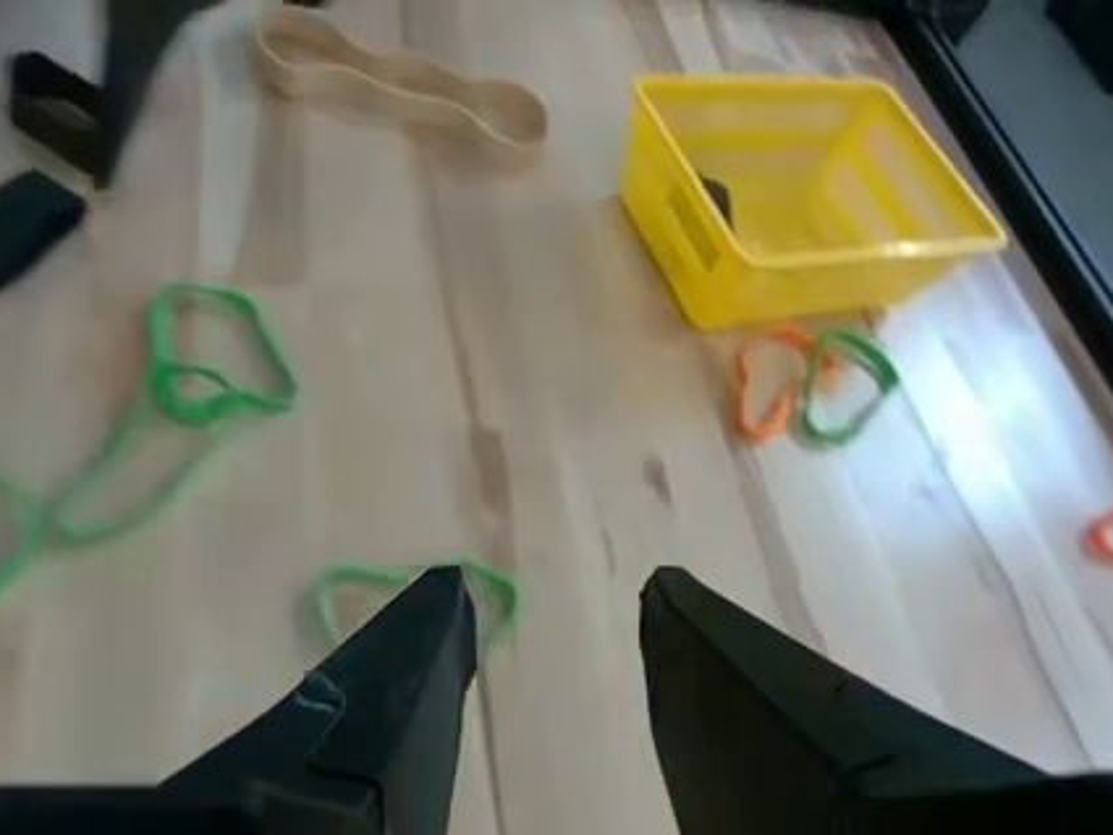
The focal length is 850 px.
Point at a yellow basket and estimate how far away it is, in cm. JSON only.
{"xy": [862, 218], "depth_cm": 43.7}
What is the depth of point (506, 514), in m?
0.306
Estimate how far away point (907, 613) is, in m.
0.329
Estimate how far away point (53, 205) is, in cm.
30.8
